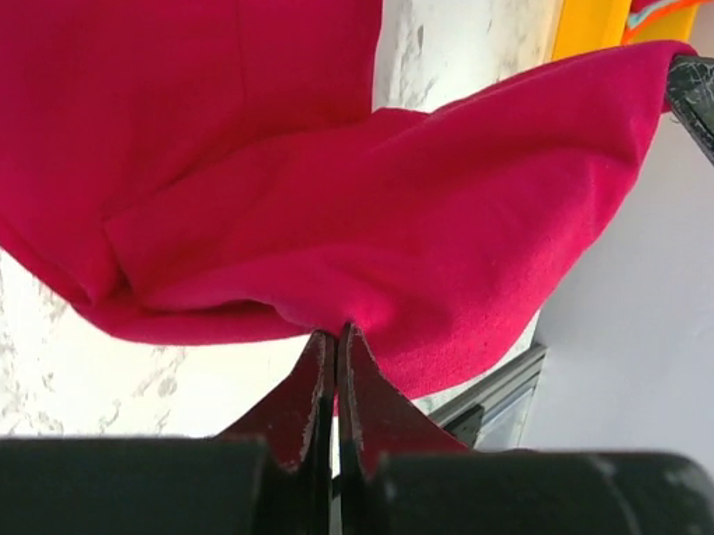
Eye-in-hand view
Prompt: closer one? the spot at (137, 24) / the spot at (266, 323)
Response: The spot at (266, 323).

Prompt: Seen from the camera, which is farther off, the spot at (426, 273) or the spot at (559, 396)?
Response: The spot at (559, 396).

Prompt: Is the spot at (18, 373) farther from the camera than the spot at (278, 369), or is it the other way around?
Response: The spot at (278, 369).

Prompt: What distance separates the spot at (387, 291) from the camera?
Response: ~16.6 cm.

